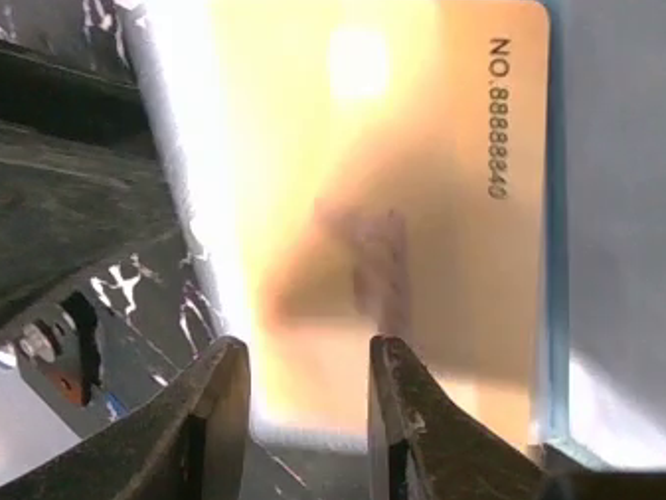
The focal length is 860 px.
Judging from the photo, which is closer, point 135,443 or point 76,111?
point 135,443

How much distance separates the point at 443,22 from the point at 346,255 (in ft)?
0.143

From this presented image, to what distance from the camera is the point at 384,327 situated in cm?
15.3

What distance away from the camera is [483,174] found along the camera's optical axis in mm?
134

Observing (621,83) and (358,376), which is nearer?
(621,83)

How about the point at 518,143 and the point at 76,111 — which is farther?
the point at 76,111

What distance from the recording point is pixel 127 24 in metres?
0.197

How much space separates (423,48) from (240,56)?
0.100 ft

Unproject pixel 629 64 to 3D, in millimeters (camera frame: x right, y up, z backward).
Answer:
(41, 26, -117)

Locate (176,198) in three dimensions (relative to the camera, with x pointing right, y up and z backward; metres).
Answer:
(-0.030, 0.010, -0.167)

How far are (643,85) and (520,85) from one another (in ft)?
0.057

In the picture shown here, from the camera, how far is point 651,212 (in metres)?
0.125

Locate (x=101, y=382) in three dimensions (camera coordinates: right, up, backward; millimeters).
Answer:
(-92, -53, -343)

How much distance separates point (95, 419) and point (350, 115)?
0.886 feet

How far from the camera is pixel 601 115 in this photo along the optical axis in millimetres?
124

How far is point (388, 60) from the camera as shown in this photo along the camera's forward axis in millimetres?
132

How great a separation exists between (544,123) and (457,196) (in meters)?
0.019

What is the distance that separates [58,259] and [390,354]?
7.2 cm

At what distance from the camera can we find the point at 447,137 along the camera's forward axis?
134 millimetres

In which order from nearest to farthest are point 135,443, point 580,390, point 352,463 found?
point 135,443 < point 580,390 < point 352,463

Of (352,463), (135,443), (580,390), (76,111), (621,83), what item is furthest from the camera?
(352,463)

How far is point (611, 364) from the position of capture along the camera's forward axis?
0.145 m

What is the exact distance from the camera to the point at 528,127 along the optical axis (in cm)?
12.8
